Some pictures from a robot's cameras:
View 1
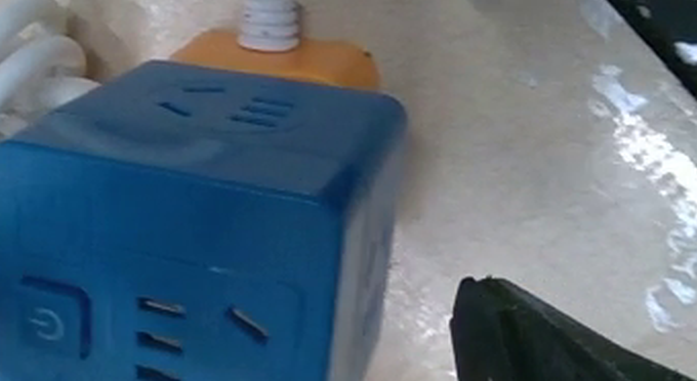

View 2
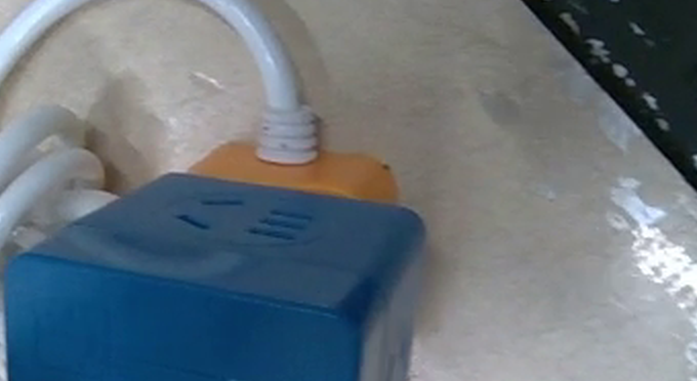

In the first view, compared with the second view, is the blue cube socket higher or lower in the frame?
Higher
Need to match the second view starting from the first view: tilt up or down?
Up
